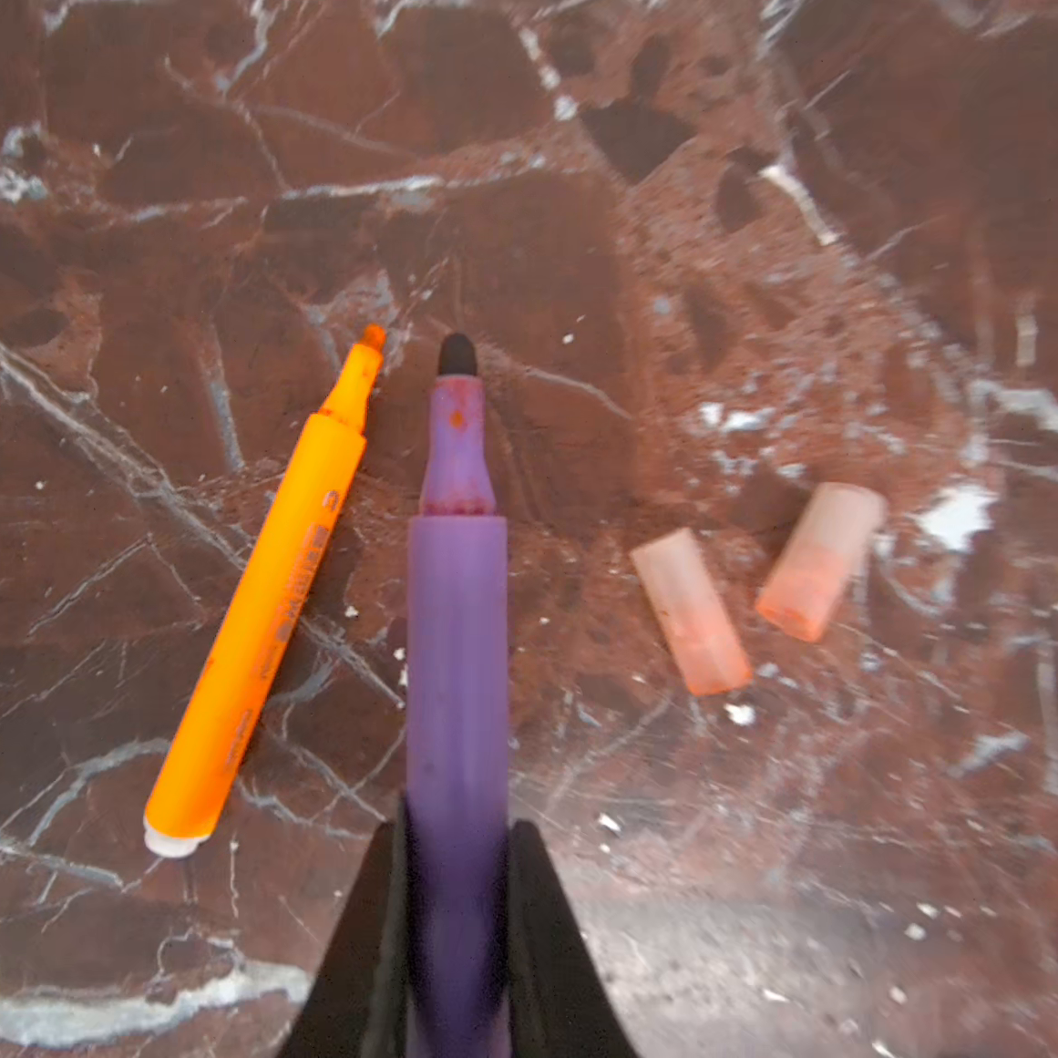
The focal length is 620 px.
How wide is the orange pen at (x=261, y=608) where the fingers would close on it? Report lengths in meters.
About 0.016 m
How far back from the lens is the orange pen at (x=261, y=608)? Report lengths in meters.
About 0.140 m
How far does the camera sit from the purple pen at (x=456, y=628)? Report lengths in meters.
About 0.086 m
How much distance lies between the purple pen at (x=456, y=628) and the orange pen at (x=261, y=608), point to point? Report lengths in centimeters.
About 7.0 cm
